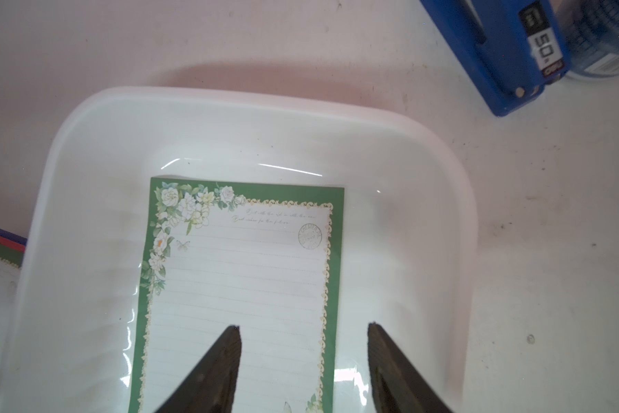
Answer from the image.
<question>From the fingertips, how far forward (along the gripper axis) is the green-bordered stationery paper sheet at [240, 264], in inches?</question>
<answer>3.6 inches</answer>
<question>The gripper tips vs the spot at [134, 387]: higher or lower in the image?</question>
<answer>higher</answer>
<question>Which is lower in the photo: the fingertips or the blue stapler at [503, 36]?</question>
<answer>the fingertips</answer>
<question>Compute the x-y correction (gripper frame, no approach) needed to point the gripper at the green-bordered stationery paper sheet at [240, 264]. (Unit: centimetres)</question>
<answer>5.7 centimetres left; 4.1 centimetres down</answer>
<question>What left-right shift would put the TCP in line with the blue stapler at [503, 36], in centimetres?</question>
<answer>12.7 centimetres right</answer>
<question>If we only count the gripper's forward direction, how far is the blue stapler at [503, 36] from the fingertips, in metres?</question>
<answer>0.118 metres</answer>
